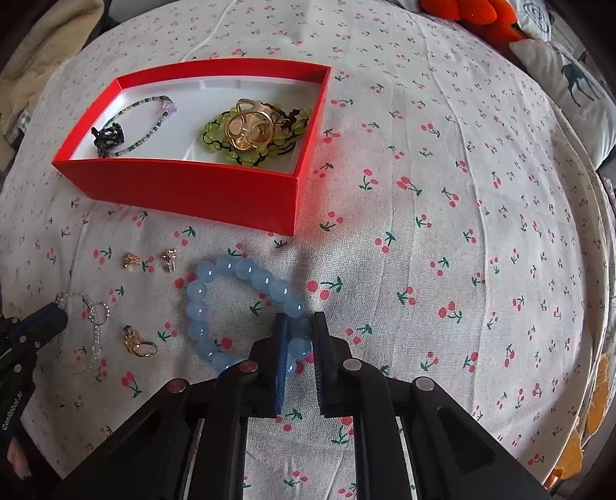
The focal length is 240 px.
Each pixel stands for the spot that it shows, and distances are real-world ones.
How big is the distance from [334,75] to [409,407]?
24.2 cm

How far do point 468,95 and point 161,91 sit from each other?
0.332 m

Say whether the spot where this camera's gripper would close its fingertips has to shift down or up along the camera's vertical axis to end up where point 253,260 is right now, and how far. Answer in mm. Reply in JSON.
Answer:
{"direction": "up", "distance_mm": 36}

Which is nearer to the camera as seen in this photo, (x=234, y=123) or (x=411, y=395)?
(x=411, y=395)

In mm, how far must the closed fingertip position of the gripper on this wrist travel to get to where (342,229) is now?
57

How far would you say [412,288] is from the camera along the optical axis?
0.122 m

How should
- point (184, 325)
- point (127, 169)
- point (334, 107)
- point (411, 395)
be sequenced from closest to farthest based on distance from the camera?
point (411, 395) < point (127, 169) < point (184, 325) < point (334, 107)

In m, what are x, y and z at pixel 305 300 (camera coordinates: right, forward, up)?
(0.002, 0.120, -0.021)

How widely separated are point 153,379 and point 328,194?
0.501 feet

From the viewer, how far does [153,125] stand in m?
0.114

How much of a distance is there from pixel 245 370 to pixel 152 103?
18.3 centimetres

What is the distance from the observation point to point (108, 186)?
10.7 centimetres

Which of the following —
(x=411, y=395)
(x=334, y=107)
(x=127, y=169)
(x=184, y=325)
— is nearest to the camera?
(x=411, y=395)

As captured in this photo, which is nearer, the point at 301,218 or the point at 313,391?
the point at 313,391

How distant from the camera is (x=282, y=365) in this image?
8.0 cm

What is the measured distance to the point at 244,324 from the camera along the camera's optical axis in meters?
0.119

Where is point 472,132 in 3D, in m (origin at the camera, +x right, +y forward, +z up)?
(0.171, 0.163, 0.127)

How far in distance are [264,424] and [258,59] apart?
0.208m

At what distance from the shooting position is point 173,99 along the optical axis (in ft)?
0.392

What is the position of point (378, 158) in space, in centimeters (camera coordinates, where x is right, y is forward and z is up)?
(5.4, 14.7, 7.0)

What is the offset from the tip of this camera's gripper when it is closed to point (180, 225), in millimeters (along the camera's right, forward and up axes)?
(-75, 1, 57)

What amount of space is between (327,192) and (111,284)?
154 millimetres

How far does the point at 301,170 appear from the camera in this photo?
0.083 m

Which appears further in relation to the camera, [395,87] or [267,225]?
[395,87]

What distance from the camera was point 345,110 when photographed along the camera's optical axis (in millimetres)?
159

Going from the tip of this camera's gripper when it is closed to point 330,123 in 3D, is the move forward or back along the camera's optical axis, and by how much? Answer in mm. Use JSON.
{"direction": "forward", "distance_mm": 26}

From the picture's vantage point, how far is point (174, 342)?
114 millimetres
